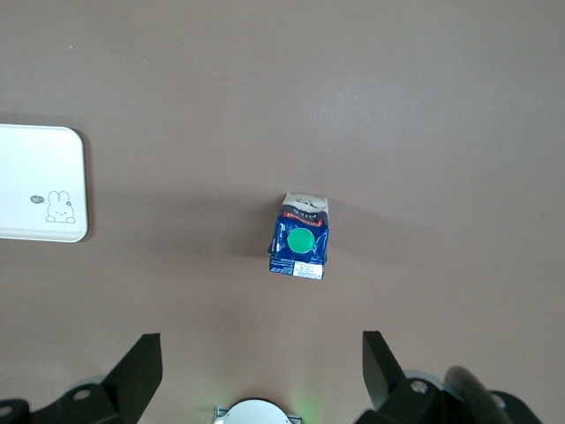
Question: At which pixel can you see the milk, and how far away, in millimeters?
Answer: (299, 243), 442 millimetres

